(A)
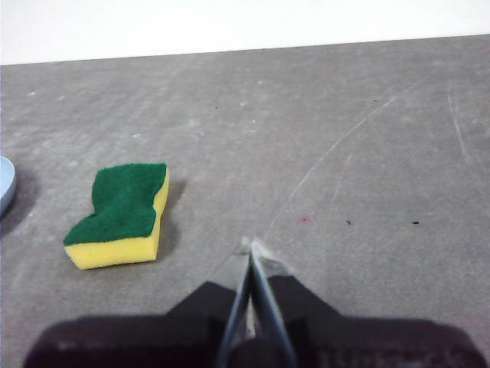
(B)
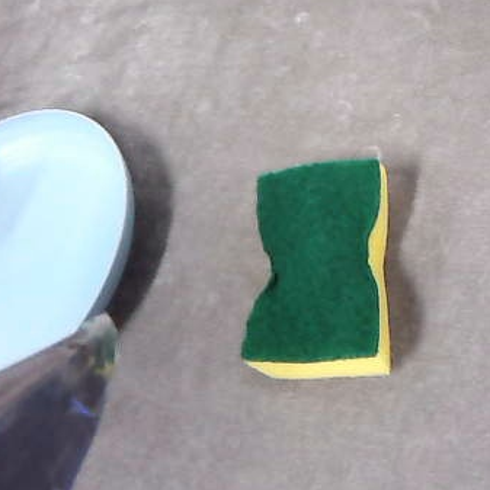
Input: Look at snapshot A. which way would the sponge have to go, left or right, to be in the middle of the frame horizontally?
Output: right
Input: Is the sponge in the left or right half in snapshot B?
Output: right
